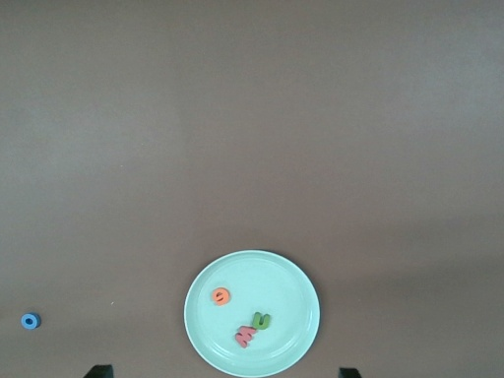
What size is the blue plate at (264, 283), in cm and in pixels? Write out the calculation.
Real size ≈ 19.8 cm
Edges: (205, 360), (297, 268)
Apparent size = √((297 − 205)² + (360 − 268)²) = 130 px
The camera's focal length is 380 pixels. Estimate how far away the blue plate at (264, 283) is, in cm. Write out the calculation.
Distance from the camera = focal length × real size / apparent size = 380 × 19.8 / 130 = 57.9 cm
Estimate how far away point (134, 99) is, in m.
0.527
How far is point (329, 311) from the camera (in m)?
0.580
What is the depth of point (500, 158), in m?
0.537
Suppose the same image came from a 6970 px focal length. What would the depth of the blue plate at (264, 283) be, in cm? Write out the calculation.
Distance from the camera = focal length × real size / apparent size = 6970 × 19.8 / 130 = 1061.6 cm
